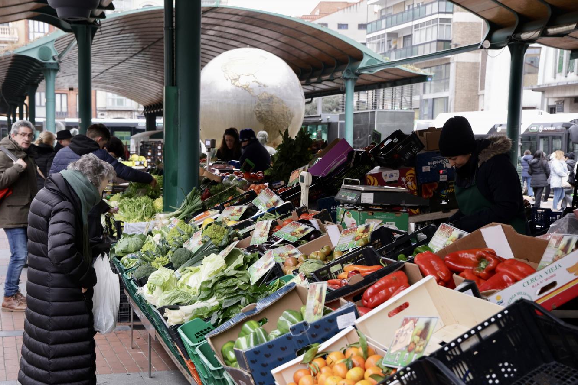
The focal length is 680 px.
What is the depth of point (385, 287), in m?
3.191
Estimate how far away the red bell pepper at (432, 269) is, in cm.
335.4
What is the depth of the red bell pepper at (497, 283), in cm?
316.4
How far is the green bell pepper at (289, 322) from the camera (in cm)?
314.5
